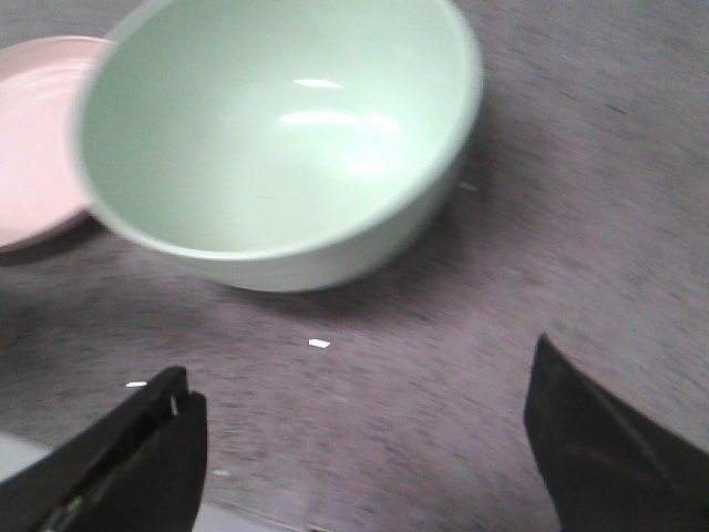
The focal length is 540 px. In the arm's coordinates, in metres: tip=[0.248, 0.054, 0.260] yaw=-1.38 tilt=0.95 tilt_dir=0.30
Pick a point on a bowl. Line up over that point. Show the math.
Bowl: pixel (271, 143)
Going straight down, the gripper lands at: (419, 512)
Error right in the image ≈ -0.076 m
Error up in the image ≈ 0.215 m
Image right, in the arm's axes = (cos(yaw), sin(yaw)) = (cos(-1.38), sin(-1.38)) = (0.190, -0.982)
Image up, in the arm's axes = (-sin(yaw), cos(yaw)) = (0.982, 0.190)
Move = error right × image right + error up × image up = -0.076 × (0.190, -0.982) + 0.215 × (0.982, 0.190) = (0.197, 0.115) m
Goal = tip + move = (0.248, 0.054) + (0.197, 0.115) = (0.445, 0.169) m
Length of the move = √(0.197² + 0.115²) = 0.228 m
Lined up before the move (within 0.02 m)? 0.228 ≥ 0.02, so no
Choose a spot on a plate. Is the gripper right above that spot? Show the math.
Plate: pixel (42, 71)
Going straight down, the gripper lands at: (419, 512)
Error right in the image ≈ -0.270 m
Error up in the image ≈ 0.326 m
Image right, in the arm's axes = (cos(yaw), sin(yaw)) = (cos(-1.38), sin(-1.38)) = (0.190, -0.982)
Image up, in the arm's axes = (-sin(yaw), cos(yaw)) = (0.982, 0.190)
Move = error right × image right + error up × image up = -0.270 × (0.190, -0.982) + 0.326 × (0.982, 0.190) = (0.269, 0.327) m
Goal = tip + move = (0.248, 0.054) + (0.269, 0.327) = (0.517, 0.381) m
Length of the move = √(0.269² + 0.327²) = 0.423 m
Lined up (within 0.02 m)? 0.423 ≥ 0.02, so no
